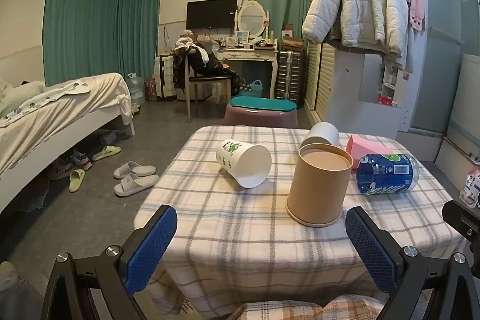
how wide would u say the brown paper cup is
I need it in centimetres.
Approx. 7.2 cm
